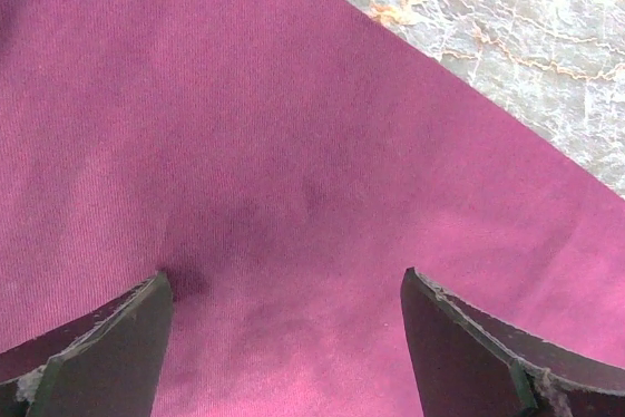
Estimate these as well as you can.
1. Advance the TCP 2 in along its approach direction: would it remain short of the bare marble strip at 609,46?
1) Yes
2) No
1
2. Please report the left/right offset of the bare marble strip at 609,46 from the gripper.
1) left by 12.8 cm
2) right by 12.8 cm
2
